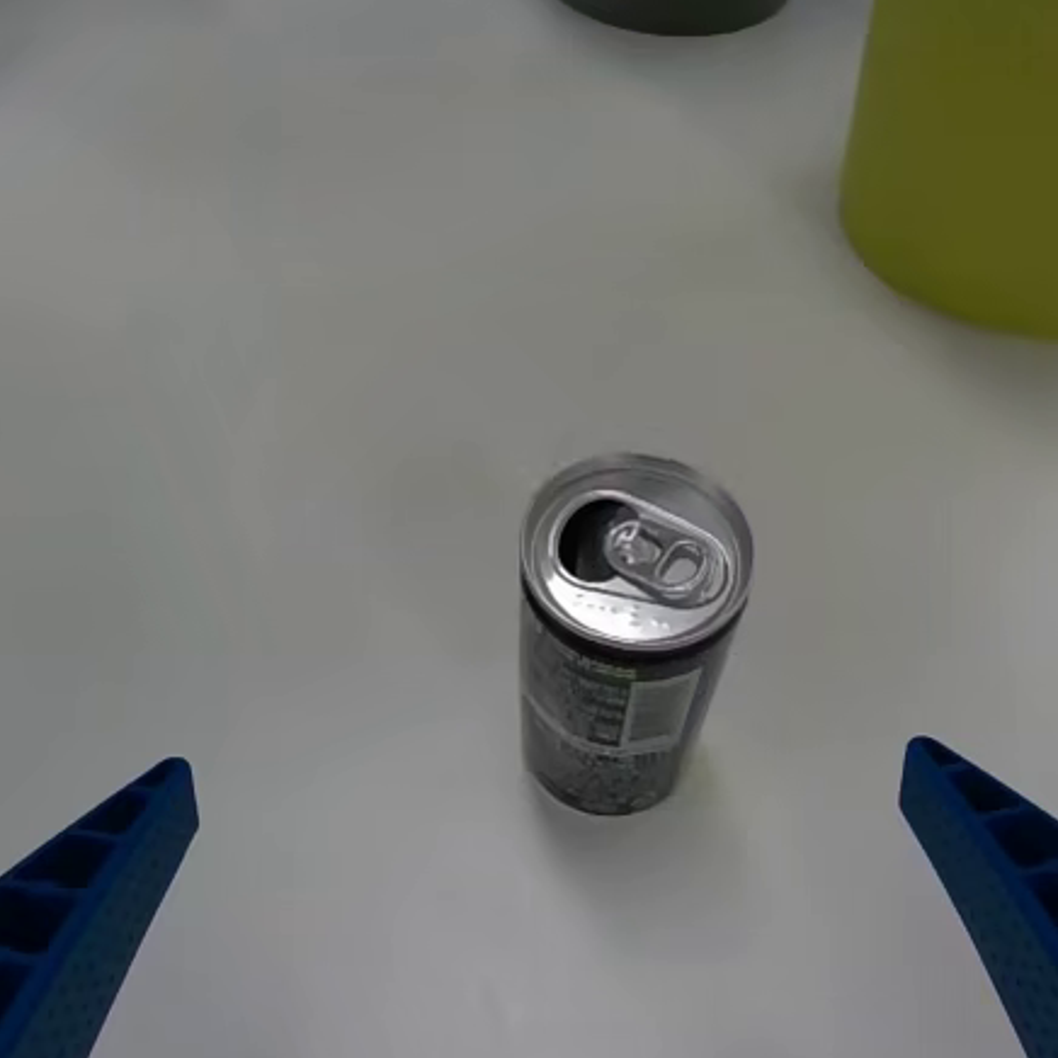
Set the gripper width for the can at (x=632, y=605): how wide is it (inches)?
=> ~1.8 inches
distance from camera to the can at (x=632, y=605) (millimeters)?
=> ~202 millimeters
